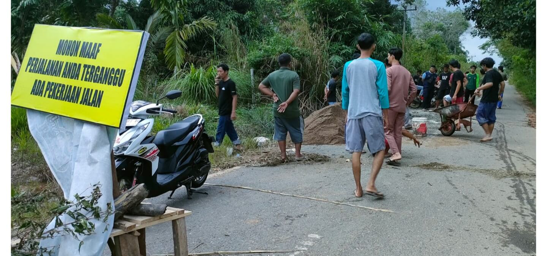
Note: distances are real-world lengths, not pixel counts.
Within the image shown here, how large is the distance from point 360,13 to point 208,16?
6222 millimetres

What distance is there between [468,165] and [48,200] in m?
6.35

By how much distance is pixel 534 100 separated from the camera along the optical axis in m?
21.1

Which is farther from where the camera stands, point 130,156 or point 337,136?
point 337,136

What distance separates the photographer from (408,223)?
15.0 ft

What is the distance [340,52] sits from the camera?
51.0 ft

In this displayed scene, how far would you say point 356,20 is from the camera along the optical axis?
16219mm

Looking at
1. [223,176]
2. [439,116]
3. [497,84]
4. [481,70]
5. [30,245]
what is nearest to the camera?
[30,245]

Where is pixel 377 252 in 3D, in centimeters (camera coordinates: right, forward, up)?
(92, 388, -111)

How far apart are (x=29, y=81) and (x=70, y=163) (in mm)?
724

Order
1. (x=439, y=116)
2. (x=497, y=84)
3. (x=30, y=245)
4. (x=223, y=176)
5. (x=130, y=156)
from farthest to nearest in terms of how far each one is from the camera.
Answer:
1. (x=439, y=116)
2. (x=497, y=84)
3. (x=223, y=176)
4. (x=130, y=156)
5. (x=30, y=245)

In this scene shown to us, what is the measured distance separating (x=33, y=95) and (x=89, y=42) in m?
0.57

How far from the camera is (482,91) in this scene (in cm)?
991

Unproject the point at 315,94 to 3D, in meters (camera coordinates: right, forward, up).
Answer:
(1.40, 14.38, 1.11)

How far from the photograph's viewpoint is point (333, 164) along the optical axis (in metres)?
7.52

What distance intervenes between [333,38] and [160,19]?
257 inches

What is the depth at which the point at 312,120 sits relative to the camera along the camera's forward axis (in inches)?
413

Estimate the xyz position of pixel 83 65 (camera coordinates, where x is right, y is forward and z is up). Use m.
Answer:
(-1.28, 2.94, 0.42)

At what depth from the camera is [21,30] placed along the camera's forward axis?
49.5 ft

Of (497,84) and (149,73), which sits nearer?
(497,84)

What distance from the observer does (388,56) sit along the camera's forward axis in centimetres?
758

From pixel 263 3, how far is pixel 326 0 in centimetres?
677
